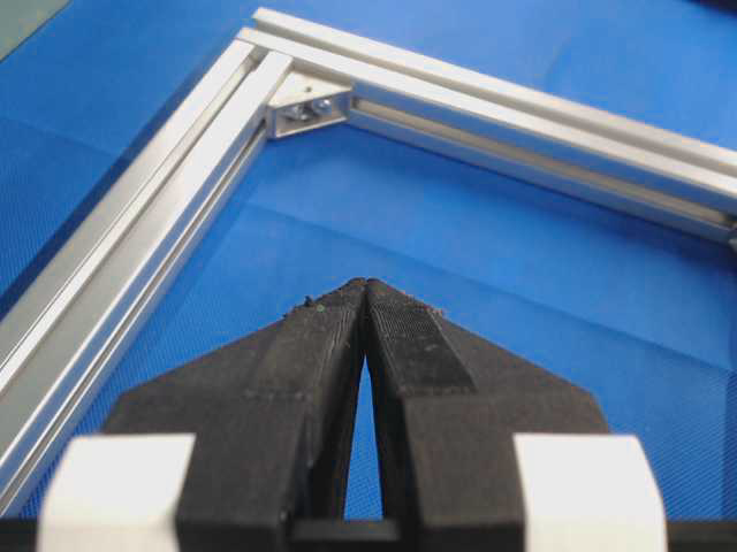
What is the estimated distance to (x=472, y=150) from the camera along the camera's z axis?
1.049 feet

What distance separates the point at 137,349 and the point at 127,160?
0.316 ft

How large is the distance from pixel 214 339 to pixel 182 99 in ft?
0.44

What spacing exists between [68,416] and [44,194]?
0.10 m

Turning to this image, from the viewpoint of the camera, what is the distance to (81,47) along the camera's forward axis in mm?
354

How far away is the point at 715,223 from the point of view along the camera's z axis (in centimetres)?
30.2

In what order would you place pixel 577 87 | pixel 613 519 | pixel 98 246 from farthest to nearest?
pixel 577 87 > pixel 98 246 > pixel 613 519

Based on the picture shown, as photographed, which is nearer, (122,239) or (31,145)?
(122,239)

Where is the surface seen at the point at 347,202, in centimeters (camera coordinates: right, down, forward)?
(-0.4, -2.9, 30.4)

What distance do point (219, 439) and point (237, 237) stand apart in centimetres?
22.2

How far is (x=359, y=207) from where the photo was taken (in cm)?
30.3

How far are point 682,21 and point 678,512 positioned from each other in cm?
30.6

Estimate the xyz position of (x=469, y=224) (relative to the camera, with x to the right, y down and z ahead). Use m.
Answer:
(0.046, -0.020, 0.302)

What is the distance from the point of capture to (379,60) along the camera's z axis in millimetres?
337

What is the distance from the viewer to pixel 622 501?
0.204ft

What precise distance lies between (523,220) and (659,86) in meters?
0.14

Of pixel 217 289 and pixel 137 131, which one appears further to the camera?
pixel 137 131

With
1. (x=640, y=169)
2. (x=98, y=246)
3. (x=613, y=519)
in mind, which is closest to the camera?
(x=613, y=519)

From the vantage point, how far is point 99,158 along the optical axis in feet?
1.01

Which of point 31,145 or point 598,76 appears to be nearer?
point 31,145

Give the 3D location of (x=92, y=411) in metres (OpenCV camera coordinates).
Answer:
(-0.086, 0.045, 0.237)

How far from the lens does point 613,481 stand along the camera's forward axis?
0.06 m

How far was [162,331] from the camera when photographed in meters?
0.26
